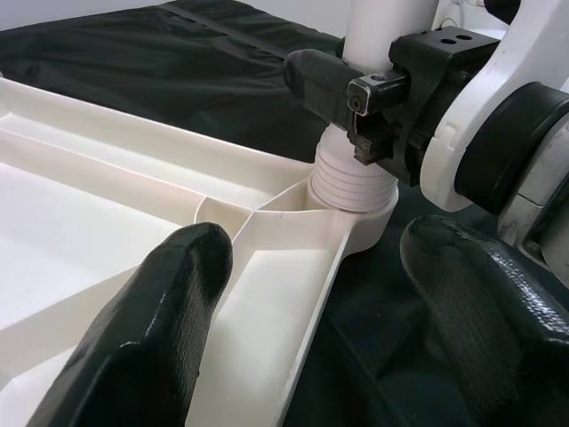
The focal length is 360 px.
Of the spot at pixel column 421, row 154 and the spot at pixel column 363, row 352, the camera is closer to the spot at pixel column 421, row 154.
The spot at pixel column 143, row 229 sits deeper in the scene than the spot at pixel column 465, row 321, by 14.2 cm.
The camera sees the spot at pixel column 198, row 254 at a depth of 7.8 cm.
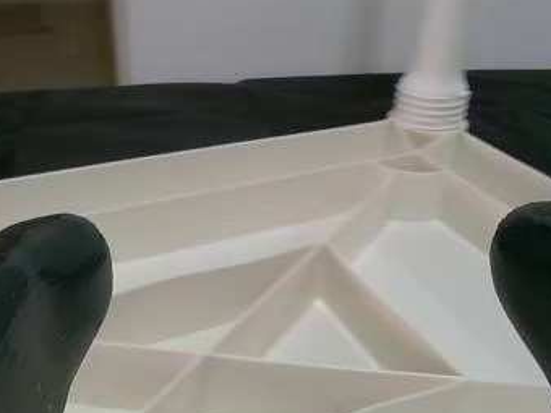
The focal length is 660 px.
The spot at pixel column 448, row 33 sits deeper in the scene than the spot at pixel column 159, row 389, by 15.6 cm.
The camera sees the spot at pixel column 316, row 397 at a depth of 22.9 cm.
